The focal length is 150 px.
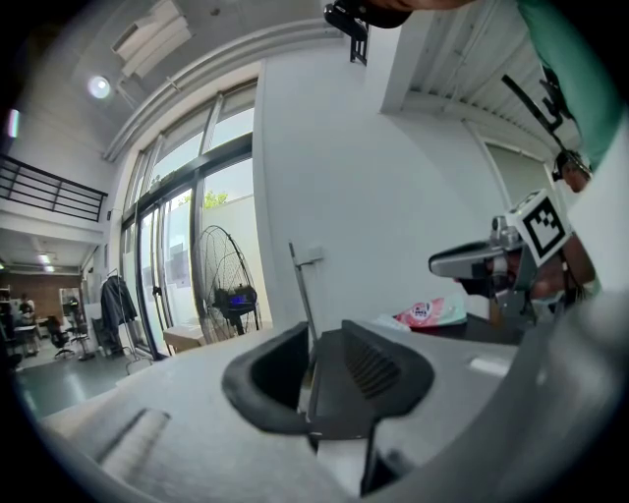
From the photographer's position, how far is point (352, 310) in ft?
2.875

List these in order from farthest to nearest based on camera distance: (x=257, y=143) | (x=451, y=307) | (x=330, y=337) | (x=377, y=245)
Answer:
(x=257, y=143), (x=377, y=245), (x=330, y=337), (x=451, y=307)

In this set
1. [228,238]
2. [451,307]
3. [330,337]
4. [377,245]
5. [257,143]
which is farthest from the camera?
[228,238]

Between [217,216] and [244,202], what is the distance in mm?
346

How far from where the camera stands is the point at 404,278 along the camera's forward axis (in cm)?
86.5

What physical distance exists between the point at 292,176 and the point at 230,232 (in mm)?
840

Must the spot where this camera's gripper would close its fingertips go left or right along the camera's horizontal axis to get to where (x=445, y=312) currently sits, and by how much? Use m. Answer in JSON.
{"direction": "right", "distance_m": 0.423}

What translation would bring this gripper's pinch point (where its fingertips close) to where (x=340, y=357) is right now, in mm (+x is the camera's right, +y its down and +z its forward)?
(60, 296, 306)

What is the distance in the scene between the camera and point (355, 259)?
2.959 feet

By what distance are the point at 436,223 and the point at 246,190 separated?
170.0cm

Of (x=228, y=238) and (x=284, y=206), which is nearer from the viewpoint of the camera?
(x=284, y=206)

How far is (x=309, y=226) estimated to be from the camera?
94.2 centimetres

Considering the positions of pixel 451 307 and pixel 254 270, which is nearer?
pixel 451 307

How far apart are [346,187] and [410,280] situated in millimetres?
746

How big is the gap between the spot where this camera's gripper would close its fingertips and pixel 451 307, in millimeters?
548

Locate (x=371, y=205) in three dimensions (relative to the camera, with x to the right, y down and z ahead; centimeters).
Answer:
(34.5, -28.7, 92.0)

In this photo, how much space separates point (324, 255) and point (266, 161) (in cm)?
84.8

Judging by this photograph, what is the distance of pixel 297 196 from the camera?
3.163 ft

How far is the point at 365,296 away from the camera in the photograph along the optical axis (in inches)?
34.54

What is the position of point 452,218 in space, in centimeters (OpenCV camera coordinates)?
(98.5, -23.0, 86.7)

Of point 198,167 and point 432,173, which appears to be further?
point 198,167

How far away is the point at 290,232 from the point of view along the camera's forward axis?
94.8cm

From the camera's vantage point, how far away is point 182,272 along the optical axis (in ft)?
4.284

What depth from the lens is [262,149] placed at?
1.020 meters

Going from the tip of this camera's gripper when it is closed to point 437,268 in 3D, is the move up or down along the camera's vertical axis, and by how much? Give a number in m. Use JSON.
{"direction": "up", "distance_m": 0.027}

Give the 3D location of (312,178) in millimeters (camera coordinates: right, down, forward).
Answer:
(-51, -494, 966)

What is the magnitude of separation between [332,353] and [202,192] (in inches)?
78.37
